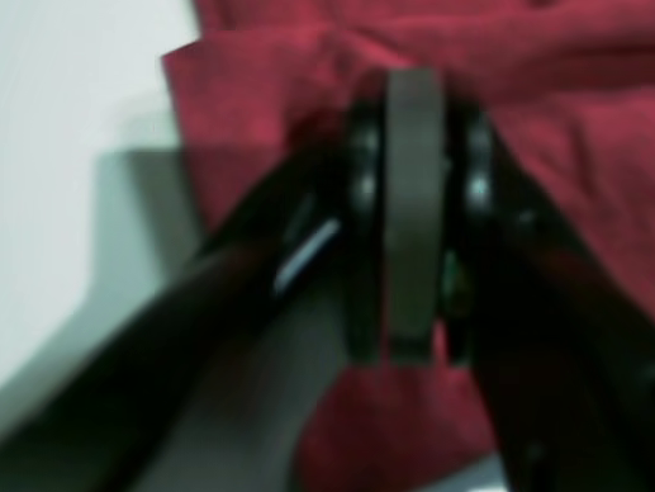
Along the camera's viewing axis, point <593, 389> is 64 mm out.
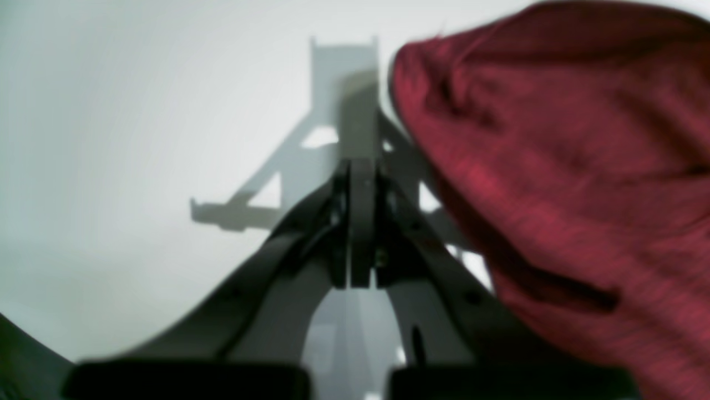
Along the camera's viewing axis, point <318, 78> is 153 mm out.
